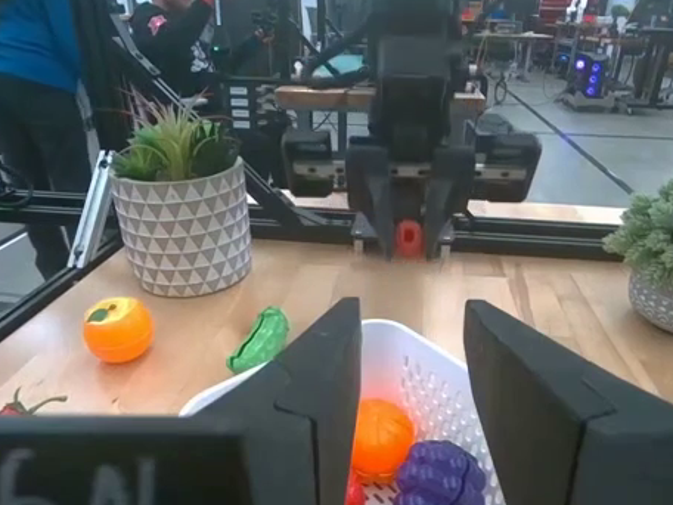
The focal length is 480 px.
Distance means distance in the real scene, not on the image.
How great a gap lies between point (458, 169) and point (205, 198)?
255 millimetres

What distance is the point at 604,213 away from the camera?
68.9cm

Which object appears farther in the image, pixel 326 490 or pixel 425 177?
pixel 425 177

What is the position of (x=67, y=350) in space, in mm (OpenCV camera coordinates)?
(-238, 87, 435)

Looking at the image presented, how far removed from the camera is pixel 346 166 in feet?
1.112

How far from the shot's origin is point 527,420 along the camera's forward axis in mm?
74

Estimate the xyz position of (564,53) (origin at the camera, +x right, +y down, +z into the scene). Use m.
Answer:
(2.364, -2.057, 4.767)

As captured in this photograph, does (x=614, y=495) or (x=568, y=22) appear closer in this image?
(x=614, y=495)

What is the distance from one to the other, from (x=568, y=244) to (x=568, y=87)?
5108 millimetres

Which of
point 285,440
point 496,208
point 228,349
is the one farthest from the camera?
point 496,208

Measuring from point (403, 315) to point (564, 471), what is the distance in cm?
41.4

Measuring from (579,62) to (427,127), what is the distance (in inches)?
212.37

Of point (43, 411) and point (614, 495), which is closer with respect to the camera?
point (614, 495)

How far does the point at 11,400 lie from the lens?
38.0 cm

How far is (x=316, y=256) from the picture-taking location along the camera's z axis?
59.5cm

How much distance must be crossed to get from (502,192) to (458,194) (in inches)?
1.98

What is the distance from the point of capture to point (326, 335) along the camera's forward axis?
3.33 inches

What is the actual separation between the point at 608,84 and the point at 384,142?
215.69 inches

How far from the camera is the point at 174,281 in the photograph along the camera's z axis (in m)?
0.498

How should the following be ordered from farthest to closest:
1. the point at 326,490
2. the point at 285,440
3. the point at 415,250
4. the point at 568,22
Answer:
the point at 568,22
the point at 415,250
the point at 326,490
the point at 285,440

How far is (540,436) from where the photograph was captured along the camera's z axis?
0.070 m

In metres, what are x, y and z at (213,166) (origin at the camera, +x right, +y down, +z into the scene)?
(-0.123, -0.087, 0.490)

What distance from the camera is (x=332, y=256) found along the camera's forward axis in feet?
1.950
